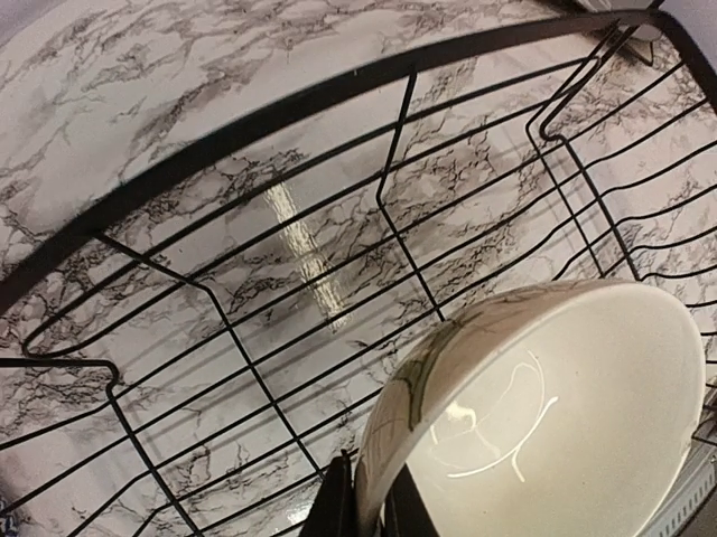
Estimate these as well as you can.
The spot at pixel column 154, row 186 or the spot at pixel column 297, row 33, farther from camera? Reply in plain English.
Comparing the spot at pixel column 297, row 33 and the spot at pixel column 154, row 186, the more distant object is the spot at pixel column 297, row 33.
How far into the scene is the spot at pixel column 513, row 17, counting from the camera in centimetres? Reply in plain English.
Seen from the camera, the spot at pixel column 513, row 17 lies at a depth of 30.1 cm.
From where this photo was taken, how far away is the spot at pixel column 598, row 213 in centimetres? Reply in plain English.
The z-distance from the camera to the spot at pixel column 598, row 213 is 28.4 cm.
Find the depth of the spot at pixel column 176, row 181. Give it in centimetres. Reply in plain English.
The range from the camera to the spot at pixel column 176, row 181 is 9.8 cm.
What's the camera's distance to the spot at pixel column 165, row 454 in centimetres? Reply in plain English.
Relative to the camera, the spot at pixel column 165, row 454 sits at a depth of 21.9 cm.
